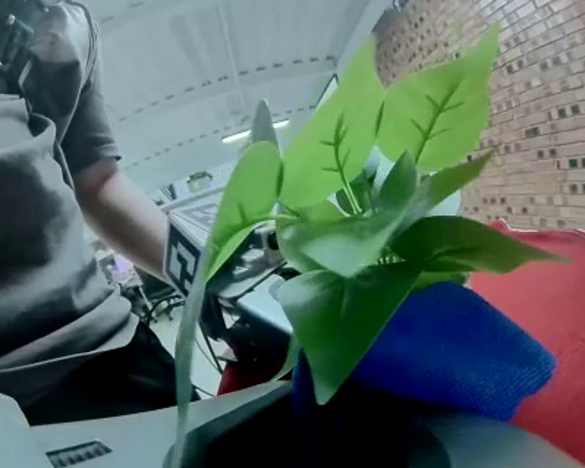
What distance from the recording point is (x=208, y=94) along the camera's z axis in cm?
368.9

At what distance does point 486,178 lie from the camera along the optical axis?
52.77 inches

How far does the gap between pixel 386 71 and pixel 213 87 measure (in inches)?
110.95

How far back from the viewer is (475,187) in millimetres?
1457

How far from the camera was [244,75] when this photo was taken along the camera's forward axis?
3462 millimetres

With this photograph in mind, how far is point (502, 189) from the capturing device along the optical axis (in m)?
1.213

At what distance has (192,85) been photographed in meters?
3.302

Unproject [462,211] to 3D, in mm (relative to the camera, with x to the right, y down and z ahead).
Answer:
(1477, -240, 1662)

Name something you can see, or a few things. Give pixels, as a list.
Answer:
- blue cloth [453, 344]

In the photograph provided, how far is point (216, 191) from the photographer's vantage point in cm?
569.8

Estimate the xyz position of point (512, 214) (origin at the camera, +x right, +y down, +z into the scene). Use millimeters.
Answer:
(1516, -195, 1160)

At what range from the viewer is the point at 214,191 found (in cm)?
563.4
